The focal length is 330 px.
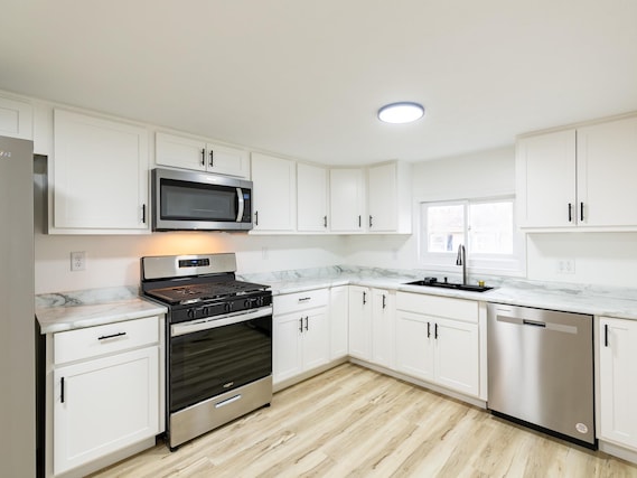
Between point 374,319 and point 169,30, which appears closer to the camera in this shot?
point 169,30

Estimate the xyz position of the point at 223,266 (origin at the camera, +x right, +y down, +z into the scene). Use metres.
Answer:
(-0.87, 0.26, 3.09)

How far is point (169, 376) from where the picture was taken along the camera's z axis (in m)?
2.22

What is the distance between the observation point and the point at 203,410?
2.34 m

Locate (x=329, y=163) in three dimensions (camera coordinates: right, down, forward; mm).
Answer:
(134, -858, 3799)

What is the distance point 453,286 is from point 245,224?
6.78 ft

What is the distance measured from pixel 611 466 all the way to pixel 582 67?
2313 millimetres

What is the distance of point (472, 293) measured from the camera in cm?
264

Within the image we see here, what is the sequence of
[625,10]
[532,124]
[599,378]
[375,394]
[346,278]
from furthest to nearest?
[346,278]
[375,394]
[532,124]
[599,378]
[625,10]

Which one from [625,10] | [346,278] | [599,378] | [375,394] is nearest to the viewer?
[625,10]

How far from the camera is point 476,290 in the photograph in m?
3.03

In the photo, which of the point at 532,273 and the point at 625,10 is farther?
the point at 532,273

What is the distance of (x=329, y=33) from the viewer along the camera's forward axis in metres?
1.39

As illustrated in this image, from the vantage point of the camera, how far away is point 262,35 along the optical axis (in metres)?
1.42

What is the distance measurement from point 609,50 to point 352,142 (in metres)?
1.82

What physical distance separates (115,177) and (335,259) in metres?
2.64

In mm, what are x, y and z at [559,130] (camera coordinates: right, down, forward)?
(1817, -819, 2421)

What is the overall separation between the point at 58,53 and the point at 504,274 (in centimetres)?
347

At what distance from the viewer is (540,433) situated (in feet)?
7.47

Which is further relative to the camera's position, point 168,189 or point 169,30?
point 168,189

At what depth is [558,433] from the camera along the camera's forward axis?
221cm

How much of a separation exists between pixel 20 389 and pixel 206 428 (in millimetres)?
1119

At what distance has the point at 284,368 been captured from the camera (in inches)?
118
